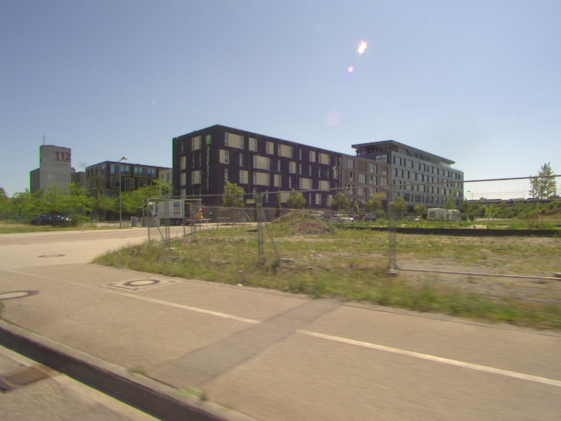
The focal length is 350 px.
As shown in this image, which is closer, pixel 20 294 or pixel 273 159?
pixel 20 294

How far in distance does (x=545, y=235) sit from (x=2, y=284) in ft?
94.5

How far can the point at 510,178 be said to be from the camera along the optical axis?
6429 millimetres

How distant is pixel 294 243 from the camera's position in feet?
57.1

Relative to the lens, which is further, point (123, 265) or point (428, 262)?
point (428, 262)

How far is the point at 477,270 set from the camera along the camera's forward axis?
843cm

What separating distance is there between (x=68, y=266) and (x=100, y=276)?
7.29 ft

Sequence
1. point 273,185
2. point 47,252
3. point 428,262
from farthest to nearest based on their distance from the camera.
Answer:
1. point 273,185
2. point 47,252
3. point 428,262

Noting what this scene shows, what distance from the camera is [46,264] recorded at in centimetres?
986

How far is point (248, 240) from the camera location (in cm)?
1711

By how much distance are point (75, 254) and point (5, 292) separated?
20.5ft

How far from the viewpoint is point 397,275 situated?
7.41 m

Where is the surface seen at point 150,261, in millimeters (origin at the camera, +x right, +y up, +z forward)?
(-3515, -1319, 9598)

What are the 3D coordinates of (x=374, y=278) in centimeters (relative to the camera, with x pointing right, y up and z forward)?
(188, -130, 684)

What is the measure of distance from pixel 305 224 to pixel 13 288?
20.8 meters

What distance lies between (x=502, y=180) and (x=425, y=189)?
55.8 inches

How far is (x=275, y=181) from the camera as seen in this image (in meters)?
69.6

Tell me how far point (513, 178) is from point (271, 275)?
5079 mm

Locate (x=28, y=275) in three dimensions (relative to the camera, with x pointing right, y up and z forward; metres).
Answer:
(-5.68, -1.41, 8.15)

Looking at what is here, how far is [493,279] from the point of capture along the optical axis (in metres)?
6.61

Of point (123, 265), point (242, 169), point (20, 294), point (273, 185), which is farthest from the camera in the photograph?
point (273, 185)

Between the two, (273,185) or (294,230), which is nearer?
(294,230)

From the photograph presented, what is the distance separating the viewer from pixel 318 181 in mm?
78891
